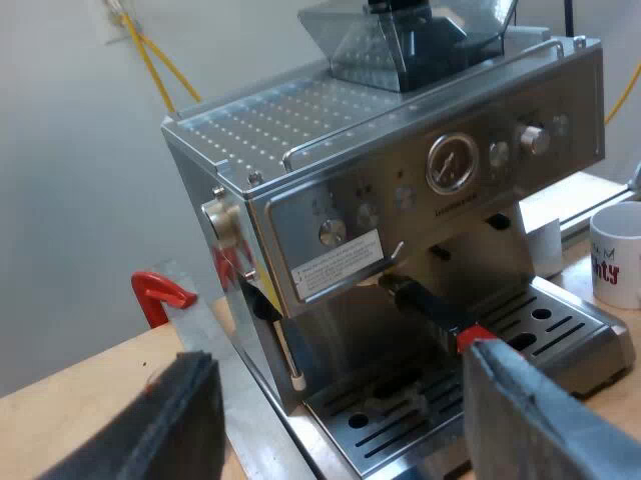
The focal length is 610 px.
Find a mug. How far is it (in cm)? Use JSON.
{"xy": [621, 255], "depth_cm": 64.9}
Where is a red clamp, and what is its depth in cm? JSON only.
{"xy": [160, 295], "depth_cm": 83.8}
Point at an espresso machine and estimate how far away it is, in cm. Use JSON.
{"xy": [401, 190], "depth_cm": 42.8}
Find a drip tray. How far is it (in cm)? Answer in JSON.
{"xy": [561, 330], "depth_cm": 59.4}
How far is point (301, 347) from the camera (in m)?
0.57
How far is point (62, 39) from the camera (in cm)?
126.6
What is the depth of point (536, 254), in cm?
73.7
